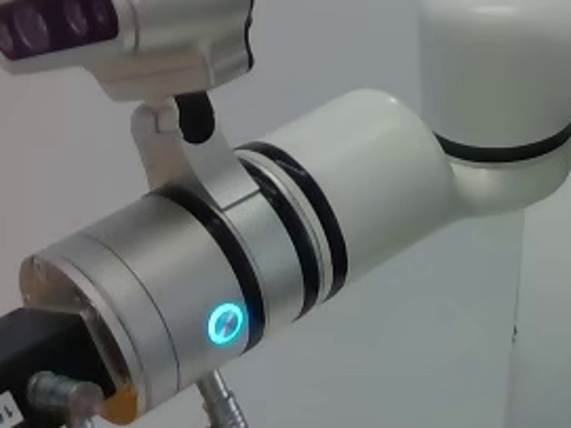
For the spot at [182, 209] and the spot at [380, 81], which is farther from the camera?
spot at [380, 81]

Guess how far the spot at [32, 249] is from the lens. Give it in cm. Roughly is fine. Digits only.
91

how far away is the spot at [32, 249] from the spot at [355, 348]
Give it in cm. Roughly is fine. Digits only.
23

Please determine how far apart the spot at [182, 209] and the spot at [91, 340] are. Give it in cm. Roughly is fine. Digits only.
6

Say the depth of the spot at [355, 348]. Give it in cm. Roughly is fine. Digits only.
89

please estimate depth for the spot at [424, 384]
Give it in cm. Roughly is fine. Digits only.
89

How far off is the spot at [344, 216] from whoever took this picture? Give it in cm. Roughly is fine. Digits only.
49

